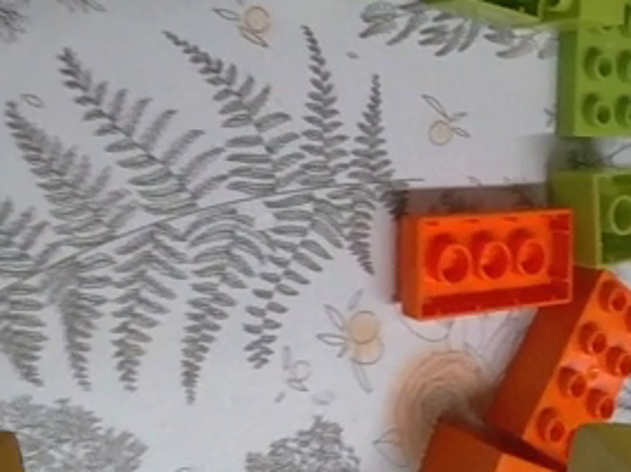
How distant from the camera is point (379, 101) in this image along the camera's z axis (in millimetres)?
269

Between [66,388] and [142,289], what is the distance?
32 mm

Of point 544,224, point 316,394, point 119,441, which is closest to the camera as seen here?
point 119,441

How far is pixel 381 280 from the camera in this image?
0.277 metres

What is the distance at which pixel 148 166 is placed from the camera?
0.772 ft

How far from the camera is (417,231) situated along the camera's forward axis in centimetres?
26.7

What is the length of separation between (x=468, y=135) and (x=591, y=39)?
57 millimetres

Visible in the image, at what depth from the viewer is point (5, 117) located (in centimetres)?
21.5

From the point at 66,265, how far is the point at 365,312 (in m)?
0.095

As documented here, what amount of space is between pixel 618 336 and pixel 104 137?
186 mm

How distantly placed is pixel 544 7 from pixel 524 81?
3.3 cm

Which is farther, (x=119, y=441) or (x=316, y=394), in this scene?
(x=316, y=394)

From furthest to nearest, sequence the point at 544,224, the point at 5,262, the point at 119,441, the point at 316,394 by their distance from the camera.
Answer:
the point at 544,224
the point at 316,394
the point at 119,441
the point at 5,262

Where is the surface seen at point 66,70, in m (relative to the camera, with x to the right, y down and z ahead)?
(-0.065, -0.043, 0.221)

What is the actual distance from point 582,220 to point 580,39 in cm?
6.2

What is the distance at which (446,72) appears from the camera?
0.281 metres

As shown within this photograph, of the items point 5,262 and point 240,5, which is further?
point 240,5

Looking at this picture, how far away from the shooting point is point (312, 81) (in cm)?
25.7

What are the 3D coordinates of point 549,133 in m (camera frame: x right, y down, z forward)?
(0.081, -0.036, 0.305)

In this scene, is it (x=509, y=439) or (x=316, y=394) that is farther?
(x=509, y=439)

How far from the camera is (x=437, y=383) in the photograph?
0.961ft

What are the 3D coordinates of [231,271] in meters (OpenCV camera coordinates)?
(-0.024, 0.010, 0.251)

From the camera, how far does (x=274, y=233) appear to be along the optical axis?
0.257m
